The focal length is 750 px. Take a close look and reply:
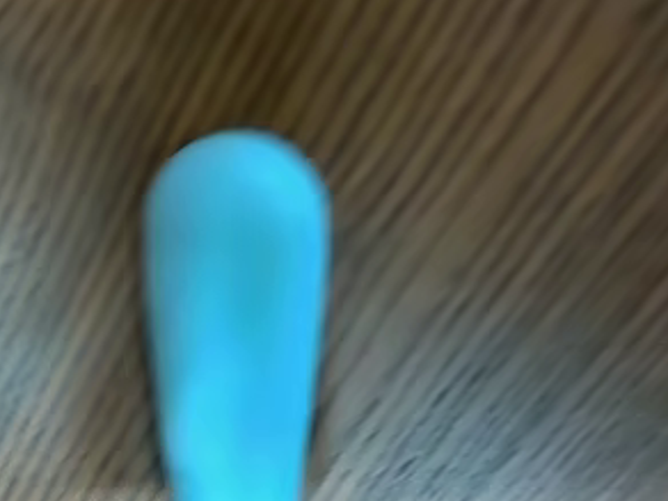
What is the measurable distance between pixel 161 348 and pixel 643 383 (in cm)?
6.9

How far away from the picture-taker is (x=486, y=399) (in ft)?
0.36

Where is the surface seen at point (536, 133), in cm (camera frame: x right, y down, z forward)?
(2.4, -1.4, 9.8)

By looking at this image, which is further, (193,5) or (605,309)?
(605,309)

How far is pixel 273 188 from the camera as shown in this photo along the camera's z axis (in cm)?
9.2

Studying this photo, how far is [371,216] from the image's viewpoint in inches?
3.89

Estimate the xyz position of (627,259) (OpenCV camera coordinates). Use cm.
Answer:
(3.8, 0.2, 10.6)

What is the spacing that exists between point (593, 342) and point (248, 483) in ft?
0.17

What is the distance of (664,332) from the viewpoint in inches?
4.36

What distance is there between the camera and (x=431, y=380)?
10.9cm

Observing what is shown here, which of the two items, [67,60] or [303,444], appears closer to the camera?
[67,60]

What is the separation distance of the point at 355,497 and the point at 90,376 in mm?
45

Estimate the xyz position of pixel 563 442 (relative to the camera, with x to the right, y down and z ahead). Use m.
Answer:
(0.033, 0.029, 0.116)

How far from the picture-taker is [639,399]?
0.375ft

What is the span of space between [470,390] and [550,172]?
0.03 metres

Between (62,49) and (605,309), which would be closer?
(62,49)

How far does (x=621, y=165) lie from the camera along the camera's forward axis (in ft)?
0.33

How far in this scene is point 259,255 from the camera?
0.09 metres

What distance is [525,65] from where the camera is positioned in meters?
0.10
